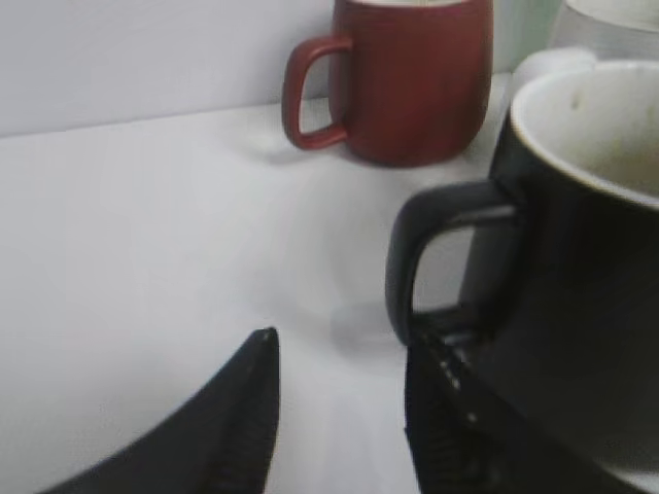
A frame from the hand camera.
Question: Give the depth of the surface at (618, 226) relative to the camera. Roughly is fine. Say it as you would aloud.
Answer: eleven centimetres

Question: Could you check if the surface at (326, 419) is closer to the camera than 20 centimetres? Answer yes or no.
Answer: yes

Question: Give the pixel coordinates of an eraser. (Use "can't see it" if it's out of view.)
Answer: can't see it

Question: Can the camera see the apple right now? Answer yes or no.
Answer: no

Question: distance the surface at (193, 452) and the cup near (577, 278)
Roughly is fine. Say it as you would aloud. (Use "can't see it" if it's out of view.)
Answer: nine centimetres

